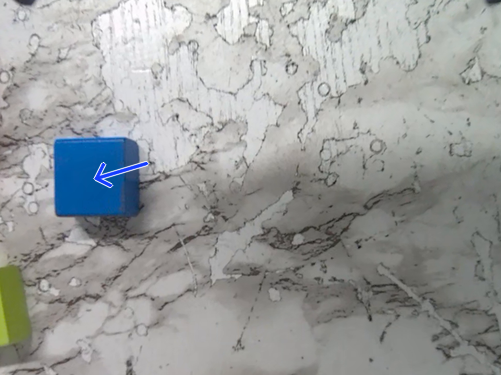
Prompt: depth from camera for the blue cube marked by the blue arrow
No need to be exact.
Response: 18 centimeters

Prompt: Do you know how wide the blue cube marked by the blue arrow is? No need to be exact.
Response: 3 centimeters

